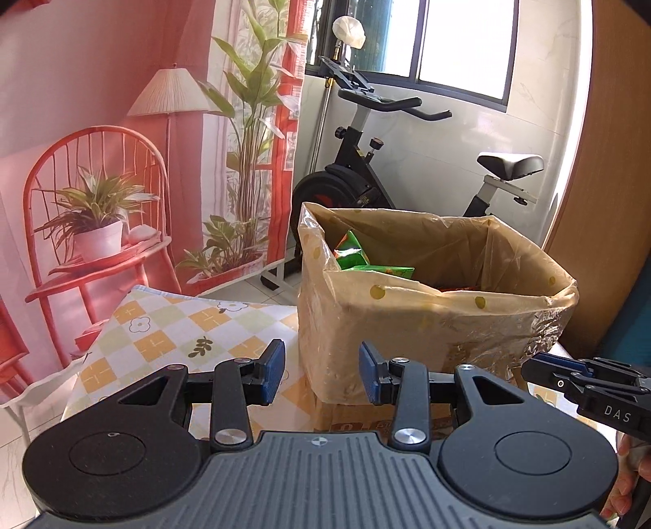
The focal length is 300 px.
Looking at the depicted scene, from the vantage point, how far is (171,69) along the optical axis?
53.0 cm

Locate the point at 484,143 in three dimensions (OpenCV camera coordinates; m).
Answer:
(0.646, -0.522, 1.003)

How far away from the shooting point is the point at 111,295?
66.5cm

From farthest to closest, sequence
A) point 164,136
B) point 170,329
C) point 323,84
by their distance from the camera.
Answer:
point 323,84
point 164,136
point 170,329

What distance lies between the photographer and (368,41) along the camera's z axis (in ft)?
4.003

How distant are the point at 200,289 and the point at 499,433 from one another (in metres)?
0.972

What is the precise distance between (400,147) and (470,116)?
35.5 cm

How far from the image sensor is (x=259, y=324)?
0.472 m

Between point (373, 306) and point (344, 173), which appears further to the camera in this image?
point (344, 173)

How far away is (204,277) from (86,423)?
925 mm

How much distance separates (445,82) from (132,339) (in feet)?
4.756

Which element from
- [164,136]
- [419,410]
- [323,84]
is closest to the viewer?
[419,410]

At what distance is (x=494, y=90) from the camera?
0.949m

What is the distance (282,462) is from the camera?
0.053 meters

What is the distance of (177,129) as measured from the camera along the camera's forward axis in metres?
0.631

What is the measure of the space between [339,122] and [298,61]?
52.7 centimetres

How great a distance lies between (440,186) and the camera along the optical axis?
117.8 cm

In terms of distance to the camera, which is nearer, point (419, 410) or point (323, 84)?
point (419, 410)

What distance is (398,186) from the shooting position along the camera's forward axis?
1311 mm

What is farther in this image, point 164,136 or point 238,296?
point 238,296

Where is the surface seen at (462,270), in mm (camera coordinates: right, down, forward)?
(198, -7, 397)

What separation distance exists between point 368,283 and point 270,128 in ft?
2.689

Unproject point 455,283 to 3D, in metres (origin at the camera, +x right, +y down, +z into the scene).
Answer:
(0.189, 0.011, 0.405)
